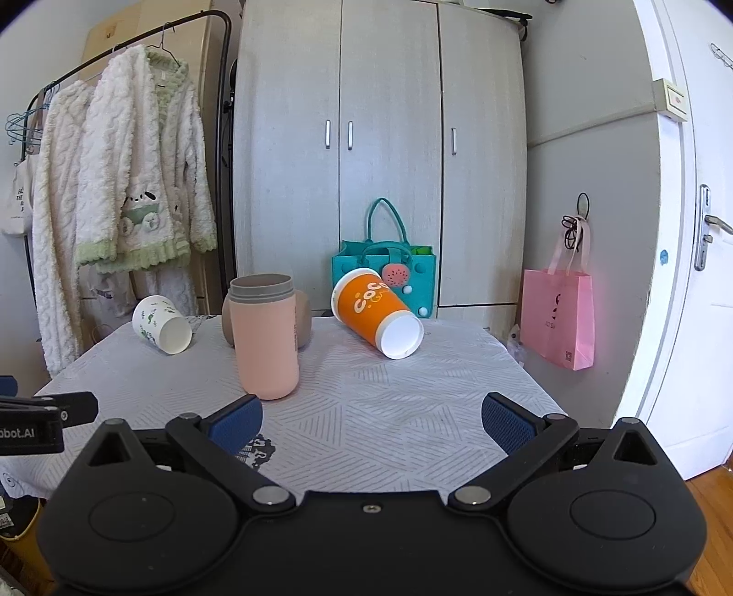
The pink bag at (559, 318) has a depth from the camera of 88 cm.
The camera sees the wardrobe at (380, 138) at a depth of 101 cm.
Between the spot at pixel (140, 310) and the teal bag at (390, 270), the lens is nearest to the spot at pixel (140, 310).
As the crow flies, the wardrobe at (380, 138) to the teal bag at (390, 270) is 47 cm.
